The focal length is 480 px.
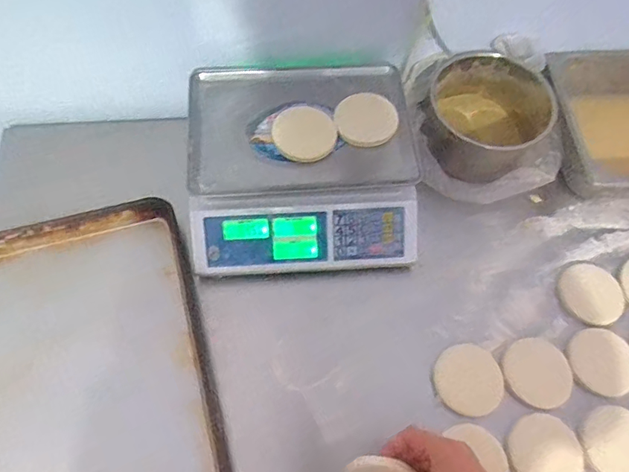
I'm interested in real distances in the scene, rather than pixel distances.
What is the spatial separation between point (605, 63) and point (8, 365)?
1.209 metres

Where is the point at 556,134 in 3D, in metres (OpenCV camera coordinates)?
(0.411, -0.173, 0.823)

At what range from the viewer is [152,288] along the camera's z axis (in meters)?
0.724

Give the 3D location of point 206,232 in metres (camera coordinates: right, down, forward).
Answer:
(-0.156, -0.005, 0.701)

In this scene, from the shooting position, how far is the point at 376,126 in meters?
0.726

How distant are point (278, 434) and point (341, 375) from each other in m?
0.122

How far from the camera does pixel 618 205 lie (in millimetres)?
812

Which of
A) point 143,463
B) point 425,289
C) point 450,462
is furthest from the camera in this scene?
point 425,289

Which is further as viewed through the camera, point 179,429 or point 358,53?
point 358,53

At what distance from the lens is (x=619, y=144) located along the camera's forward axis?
1.163 m

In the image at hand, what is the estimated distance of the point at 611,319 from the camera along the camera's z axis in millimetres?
722

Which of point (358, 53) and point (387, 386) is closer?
point (387, 386)

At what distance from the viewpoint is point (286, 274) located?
727 millimetres

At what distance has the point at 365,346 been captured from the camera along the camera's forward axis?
0.707 m

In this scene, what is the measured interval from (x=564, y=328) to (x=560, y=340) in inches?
0.94

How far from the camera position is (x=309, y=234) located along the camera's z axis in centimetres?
71.3

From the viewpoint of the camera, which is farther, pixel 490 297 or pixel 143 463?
pixel 490 297

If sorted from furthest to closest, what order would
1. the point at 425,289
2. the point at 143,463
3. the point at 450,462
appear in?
the point at 425,289, the point at 143,463, the point at 450,462

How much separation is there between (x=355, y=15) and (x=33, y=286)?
0.633 meters

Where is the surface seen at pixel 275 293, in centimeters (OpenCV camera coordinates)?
(-5.8, 8.6, 72.4)

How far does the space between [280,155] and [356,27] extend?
241 mm

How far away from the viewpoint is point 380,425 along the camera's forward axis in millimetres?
683

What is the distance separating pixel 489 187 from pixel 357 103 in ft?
0.823
